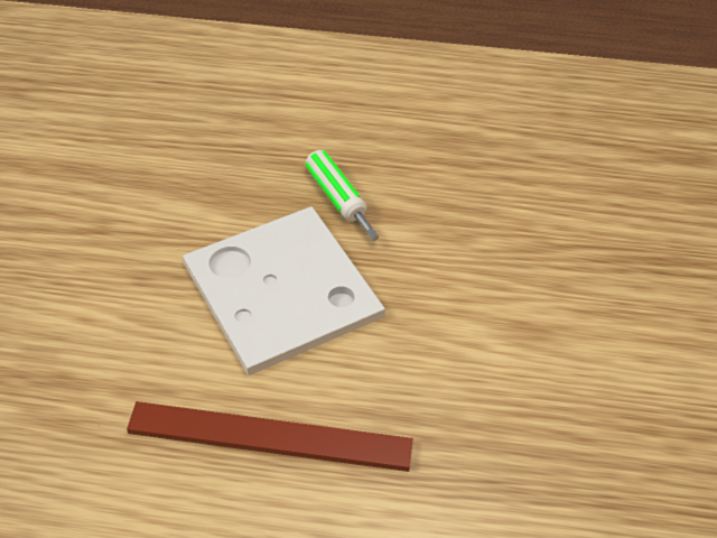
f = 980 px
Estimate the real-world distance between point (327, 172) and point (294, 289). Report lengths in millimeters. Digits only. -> 127
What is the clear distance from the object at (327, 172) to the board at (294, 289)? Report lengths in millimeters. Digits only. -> 18
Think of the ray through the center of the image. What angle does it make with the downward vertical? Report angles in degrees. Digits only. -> 40
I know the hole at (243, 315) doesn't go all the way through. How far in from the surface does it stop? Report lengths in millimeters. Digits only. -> 3
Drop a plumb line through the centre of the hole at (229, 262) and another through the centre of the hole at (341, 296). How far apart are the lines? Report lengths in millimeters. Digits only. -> 99
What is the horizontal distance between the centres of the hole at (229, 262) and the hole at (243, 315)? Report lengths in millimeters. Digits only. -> 58
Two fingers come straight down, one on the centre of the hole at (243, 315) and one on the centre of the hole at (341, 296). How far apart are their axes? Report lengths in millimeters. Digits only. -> 80
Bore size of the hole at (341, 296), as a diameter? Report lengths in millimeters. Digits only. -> 22
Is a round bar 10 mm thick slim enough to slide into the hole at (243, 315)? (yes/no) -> yes
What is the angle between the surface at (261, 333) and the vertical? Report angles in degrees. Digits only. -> 90
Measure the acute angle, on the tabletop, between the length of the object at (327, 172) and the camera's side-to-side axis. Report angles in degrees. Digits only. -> 61
